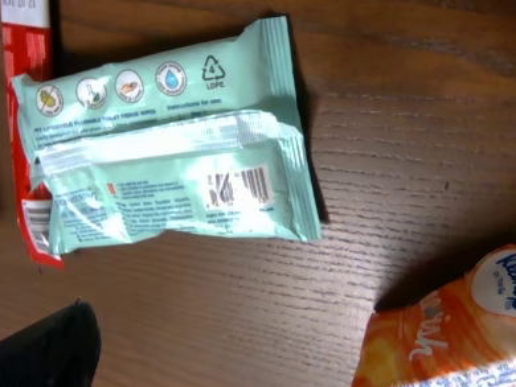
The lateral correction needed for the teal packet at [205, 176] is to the left.
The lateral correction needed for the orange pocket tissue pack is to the right.
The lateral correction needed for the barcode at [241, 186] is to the left.
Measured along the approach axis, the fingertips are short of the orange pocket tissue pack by 1.9 cm.
